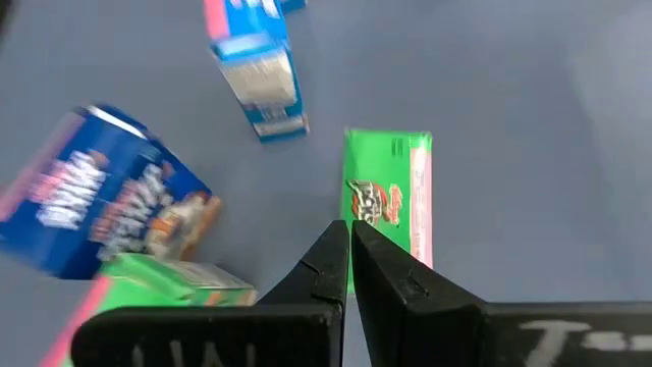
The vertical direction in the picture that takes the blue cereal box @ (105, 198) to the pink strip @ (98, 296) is down.
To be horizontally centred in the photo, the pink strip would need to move right.
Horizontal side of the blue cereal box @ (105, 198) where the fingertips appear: right
